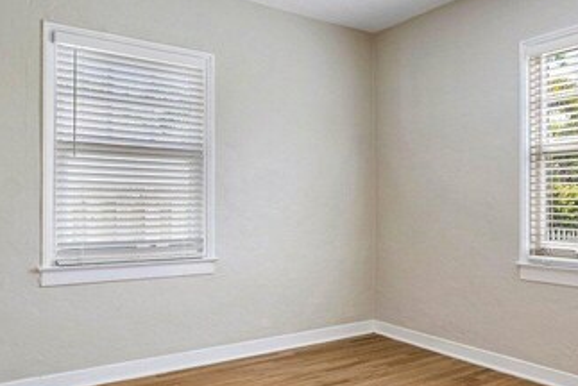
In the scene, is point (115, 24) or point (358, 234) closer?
point (115, 24)

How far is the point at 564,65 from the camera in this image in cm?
304

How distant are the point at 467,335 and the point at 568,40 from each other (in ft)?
6.89

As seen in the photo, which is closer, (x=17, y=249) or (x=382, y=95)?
(x=17, y=249)

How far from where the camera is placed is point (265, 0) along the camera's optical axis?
4.13 metres

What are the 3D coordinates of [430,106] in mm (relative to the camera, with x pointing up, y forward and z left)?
(677, 4035, -1128)

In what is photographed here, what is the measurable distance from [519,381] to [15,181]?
328 centimetres

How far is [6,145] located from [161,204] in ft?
2.99

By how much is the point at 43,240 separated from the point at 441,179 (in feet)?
8.78

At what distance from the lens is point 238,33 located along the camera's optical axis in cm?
409

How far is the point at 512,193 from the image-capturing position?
3.30 meters

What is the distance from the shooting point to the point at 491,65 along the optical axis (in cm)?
350

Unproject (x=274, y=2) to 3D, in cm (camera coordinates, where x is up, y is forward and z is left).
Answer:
(142, 415, 6)

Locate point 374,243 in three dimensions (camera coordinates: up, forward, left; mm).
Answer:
(-465, 4621, -794)

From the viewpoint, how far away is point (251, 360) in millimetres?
3858

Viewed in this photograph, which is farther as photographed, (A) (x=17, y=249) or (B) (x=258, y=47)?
(B) (x=258, y=47)

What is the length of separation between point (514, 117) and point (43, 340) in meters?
3.26

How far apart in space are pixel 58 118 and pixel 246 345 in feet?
6.41

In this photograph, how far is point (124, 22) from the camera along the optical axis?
12.2ft

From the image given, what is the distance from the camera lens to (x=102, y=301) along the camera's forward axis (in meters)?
3.55

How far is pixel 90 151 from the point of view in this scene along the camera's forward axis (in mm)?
3565
